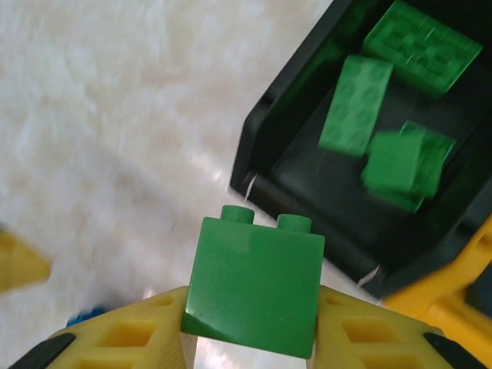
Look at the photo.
If a sideways scanning beam hits the green lego at column 254, row 292 after the green brick at column 364, row 76, is it travelling toward the right or left?
=> left
Suppose the green lego at column 254, row 292 stays put and the green brick at column 364, row 76 gets nudged toward it. Seen from the camera, does the green brick at column 364, row 76 slide left or right?
=> left
Which of the green brick at column 364, row 76 or the green lego at column 254, row 292 could the wrist camera touch with a longer straight move?
=> the green brick
